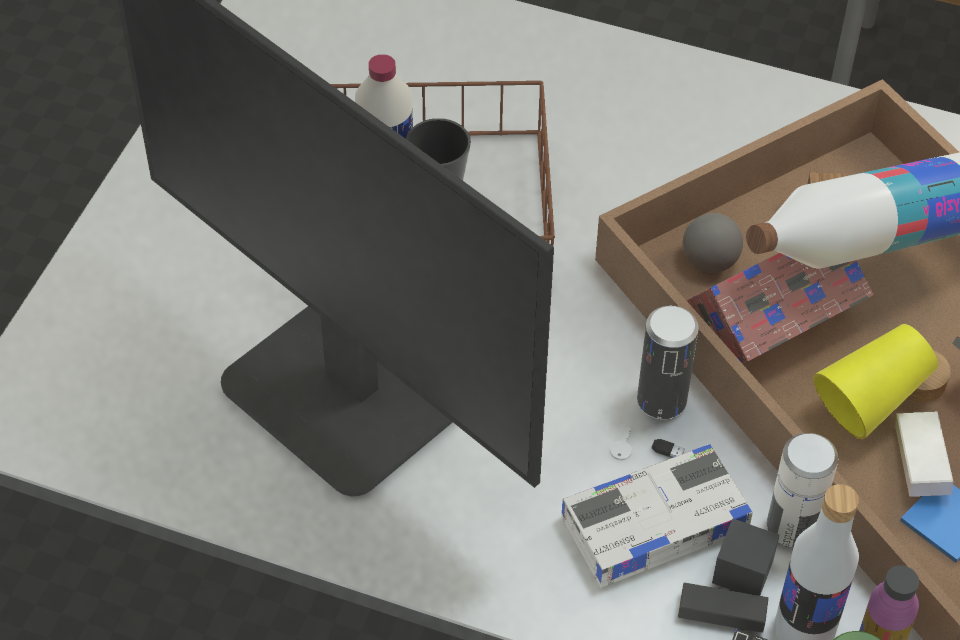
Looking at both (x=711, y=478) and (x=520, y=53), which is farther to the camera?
(x=520, y=53)

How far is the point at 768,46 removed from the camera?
3.423 metres

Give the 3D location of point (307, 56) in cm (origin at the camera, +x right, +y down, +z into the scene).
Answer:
(-21.2, -32.3, 237.4)

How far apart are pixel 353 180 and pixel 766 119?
74.8 cm

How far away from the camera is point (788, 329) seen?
2034 millimetres

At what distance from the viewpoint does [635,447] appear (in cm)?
202.0

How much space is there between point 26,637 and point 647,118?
113.8 cm

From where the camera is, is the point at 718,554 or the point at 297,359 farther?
the point at 297,359

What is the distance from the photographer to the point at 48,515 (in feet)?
9.217

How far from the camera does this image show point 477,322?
5.641 ft

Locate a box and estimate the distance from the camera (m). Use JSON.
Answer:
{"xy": [654, 515], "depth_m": 1.927}

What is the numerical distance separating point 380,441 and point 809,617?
1.577 feet

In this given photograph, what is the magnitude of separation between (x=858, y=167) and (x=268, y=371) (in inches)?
28.96

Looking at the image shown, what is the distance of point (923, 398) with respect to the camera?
2050 mm

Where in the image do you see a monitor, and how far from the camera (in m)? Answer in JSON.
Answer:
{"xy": [345, 254], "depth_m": 1.833}

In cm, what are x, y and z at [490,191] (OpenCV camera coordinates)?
(1.2, -14.9, 223.9)

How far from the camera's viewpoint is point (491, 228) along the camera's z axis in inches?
63.11

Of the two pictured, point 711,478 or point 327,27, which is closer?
point 711,478

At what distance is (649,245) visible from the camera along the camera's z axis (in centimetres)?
218.7
